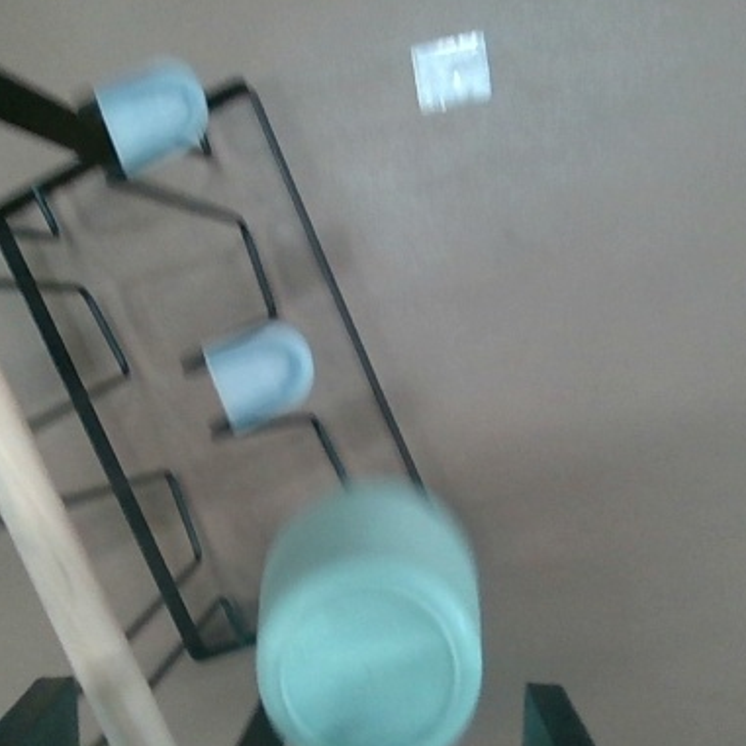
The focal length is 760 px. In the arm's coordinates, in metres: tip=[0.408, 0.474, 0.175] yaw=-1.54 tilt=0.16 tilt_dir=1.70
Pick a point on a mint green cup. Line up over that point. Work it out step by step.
Mint green cup: at (367, 625)
Going straight down, the gripper lands at: (333, 641)
Error right in the picture ≈ 0.008 m
Error up in the picture ≈ 0.004 m
Picture right, in the arm's axes = (cos(yaw), sin(yaw)) = (cos(-1.54), sin(-1.54)) = (0.031, -1.000)
Picture up, in the arm's axes = (-sin(yaw), cos(yaw)) = (1.000, 0.031)
Move = error right × picture right + error up × picture up = 0.008 × (0.031, -1.000) + 0.004 × (1.000, 0.031) = (0.004, -0.008) m
New position = tip + move = (0.408, 0.474) + (0.004, -0.008) = (0.412, 0.466) m
Length of the move = √(0.004² + (-0.008)²) = 0.009 m
Lined up before moving (within 0.02 m)? 0.009 < 0.02, so yes
